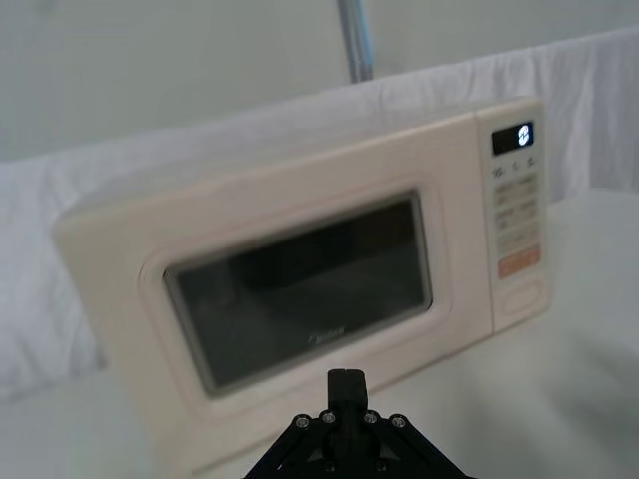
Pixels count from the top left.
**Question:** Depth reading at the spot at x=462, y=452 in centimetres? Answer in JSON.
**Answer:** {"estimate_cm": 31.5}

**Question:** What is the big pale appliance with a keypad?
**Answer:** A microwave oven

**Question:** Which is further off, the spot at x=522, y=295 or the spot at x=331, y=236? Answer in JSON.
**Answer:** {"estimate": "spot at x=522, y=295"}

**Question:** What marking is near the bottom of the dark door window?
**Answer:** A small, blurry logo

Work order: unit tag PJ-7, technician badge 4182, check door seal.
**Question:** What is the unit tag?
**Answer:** The unit tag is PJ-7.

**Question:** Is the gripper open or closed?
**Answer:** The gripper looks closed.

